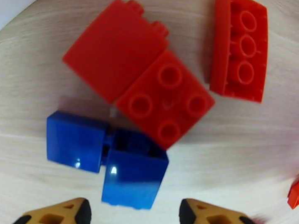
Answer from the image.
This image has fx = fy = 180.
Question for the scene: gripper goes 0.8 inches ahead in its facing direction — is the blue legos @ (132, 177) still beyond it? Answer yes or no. No.
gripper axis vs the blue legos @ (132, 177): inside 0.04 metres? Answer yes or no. Yes.
